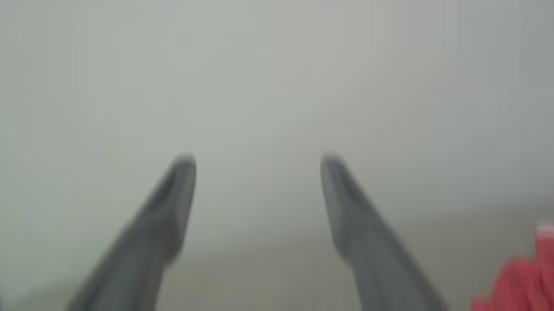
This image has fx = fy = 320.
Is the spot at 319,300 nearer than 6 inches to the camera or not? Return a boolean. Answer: False
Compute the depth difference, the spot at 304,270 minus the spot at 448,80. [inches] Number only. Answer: -7
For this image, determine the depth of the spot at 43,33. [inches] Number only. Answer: 20
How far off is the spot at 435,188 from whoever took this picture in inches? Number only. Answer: 25
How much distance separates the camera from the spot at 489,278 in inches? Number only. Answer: 14
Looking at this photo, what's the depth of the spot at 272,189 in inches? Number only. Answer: 24
